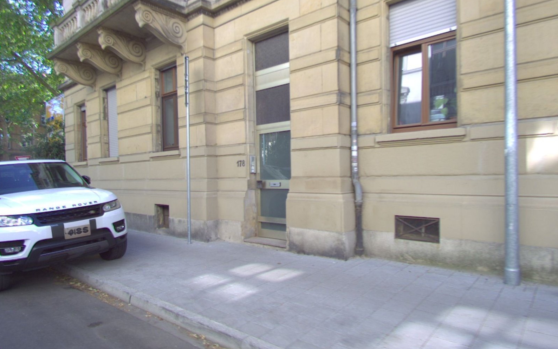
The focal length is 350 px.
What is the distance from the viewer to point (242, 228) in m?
6.75

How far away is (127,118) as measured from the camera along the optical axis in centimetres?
939

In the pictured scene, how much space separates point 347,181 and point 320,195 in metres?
0.48

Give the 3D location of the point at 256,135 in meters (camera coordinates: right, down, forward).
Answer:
(-0.45, -0.76, 7.00)

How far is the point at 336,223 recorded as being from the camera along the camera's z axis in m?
5.42

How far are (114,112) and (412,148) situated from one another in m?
8.70

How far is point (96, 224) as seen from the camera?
16.7 feet

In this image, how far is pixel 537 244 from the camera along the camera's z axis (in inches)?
165

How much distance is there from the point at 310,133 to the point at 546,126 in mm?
3094

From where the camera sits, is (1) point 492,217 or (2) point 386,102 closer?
(1) point 492,217

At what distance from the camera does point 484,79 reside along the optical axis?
15.3 feet

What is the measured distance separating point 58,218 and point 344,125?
4.41 meters

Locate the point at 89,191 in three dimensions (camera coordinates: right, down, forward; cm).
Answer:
(-320, 28, 582)

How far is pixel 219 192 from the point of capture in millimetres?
7342

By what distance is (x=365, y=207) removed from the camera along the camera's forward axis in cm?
561

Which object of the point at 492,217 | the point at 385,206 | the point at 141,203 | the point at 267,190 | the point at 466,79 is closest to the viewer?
the point at 492,217

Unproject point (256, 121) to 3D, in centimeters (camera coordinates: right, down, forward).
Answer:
(-45, -103, 705)

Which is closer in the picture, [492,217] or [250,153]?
[492,217]

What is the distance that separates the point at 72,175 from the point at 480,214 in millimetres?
6759

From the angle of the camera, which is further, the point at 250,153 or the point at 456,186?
the point at 250,153

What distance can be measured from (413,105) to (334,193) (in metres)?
1.82

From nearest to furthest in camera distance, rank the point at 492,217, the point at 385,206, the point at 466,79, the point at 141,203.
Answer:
1. the point at 492,217
2. the point at 466,79
3. the point at 385,206
4. the point at 141,203

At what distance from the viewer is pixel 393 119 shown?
18.6 ft
